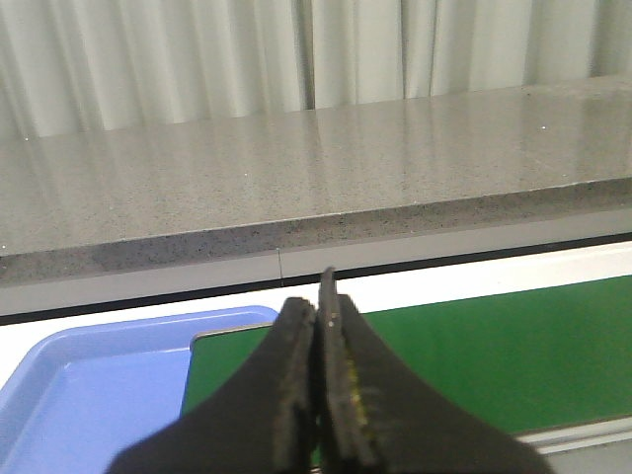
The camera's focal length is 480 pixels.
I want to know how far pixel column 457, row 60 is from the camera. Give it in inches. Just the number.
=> 47.4
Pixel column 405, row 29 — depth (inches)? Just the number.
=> 45.6
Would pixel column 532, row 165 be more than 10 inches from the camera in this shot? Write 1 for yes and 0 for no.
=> 1
